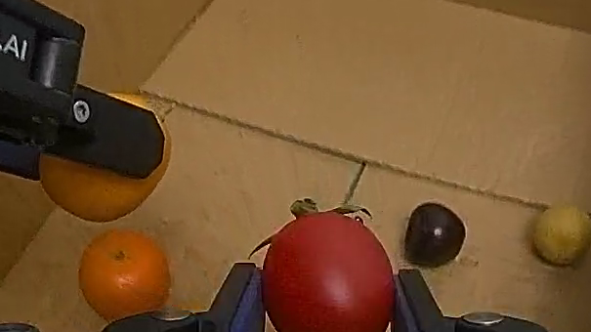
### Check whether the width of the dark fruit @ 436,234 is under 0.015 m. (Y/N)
N

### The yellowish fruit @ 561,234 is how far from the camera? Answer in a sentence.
The distance between the lens and the yellowish fruit @ 561,234 is 0.291 m.

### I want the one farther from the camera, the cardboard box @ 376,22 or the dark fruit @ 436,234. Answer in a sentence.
As for the cardboard box @ 376,22 and the dark fruit @ 436,234, the farther away is the cardboard box.

